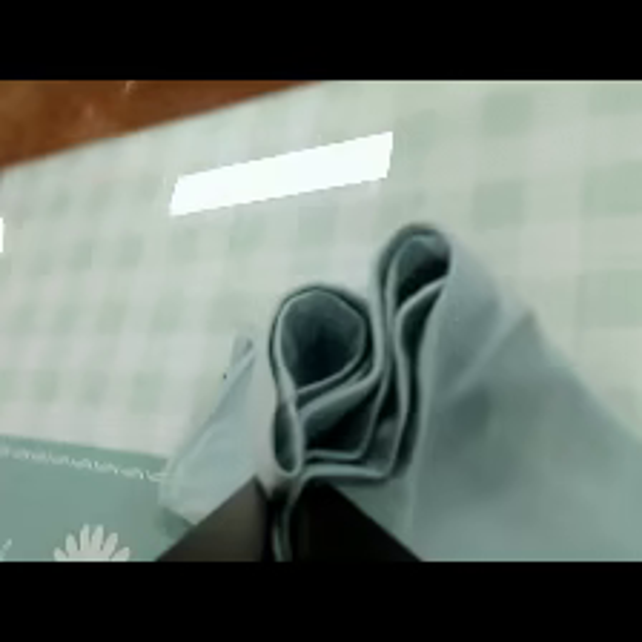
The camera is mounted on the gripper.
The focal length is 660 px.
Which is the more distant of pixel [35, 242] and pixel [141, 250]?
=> That's pixel [35, 242].
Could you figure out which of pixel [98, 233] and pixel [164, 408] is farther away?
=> That's pixel [98, 233].
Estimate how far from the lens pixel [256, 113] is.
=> Around 25.5 in.
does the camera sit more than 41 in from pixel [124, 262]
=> no
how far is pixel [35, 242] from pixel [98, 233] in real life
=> Somewhere around 4.5 in.
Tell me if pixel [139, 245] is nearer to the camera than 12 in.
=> no
